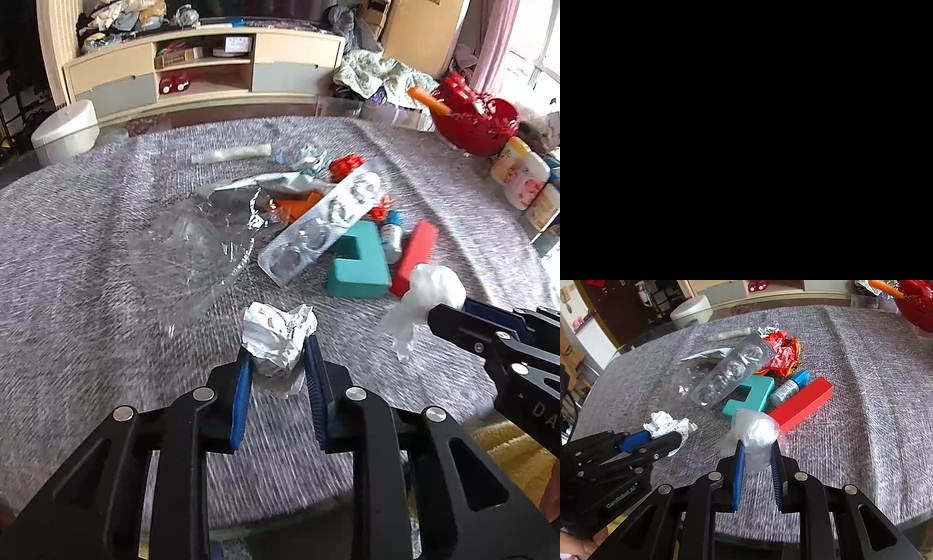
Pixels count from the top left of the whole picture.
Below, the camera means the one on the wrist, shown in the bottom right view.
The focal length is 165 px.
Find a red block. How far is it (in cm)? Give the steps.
Pixel: (803, 403)
Edges: (796, 394), (811, 414)
Span in pixels = √((811 − 796)² + (414 − 394)²) = 25 px
True span ≈ 2.6 cm
Distance from the camera = focal length × true span / span in pixels = 165 × 2.6 / 25 = 17.2 cm
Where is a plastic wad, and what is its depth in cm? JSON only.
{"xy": [759, 435], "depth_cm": 11.4}
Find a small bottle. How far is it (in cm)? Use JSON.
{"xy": [790, 388], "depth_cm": 17.7}
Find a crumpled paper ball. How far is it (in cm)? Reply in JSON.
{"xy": [666, 423], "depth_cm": 15.1}
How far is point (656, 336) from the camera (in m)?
0.439
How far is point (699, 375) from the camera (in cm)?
20.8
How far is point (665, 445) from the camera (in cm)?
13.2
